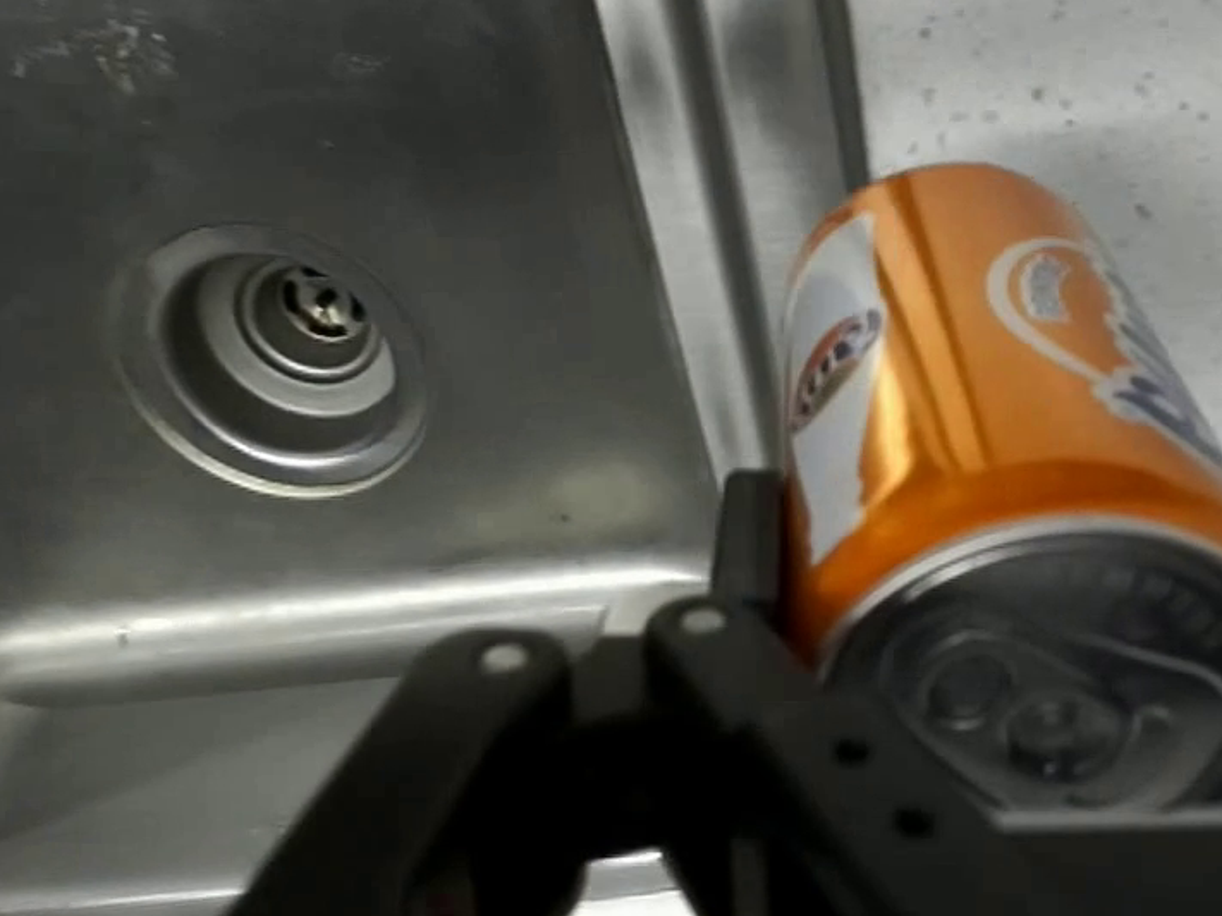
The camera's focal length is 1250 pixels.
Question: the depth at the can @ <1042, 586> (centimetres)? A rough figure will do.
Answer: 13 centimetres.

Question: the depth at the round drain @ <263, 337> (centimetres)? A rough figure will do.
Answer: 48 centimetres.

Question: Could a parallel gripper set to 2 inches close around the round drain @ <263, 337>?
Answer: No.

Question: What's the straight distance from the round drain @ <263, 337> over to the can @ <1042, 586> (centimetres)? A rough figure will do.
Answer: 42 centimetres.

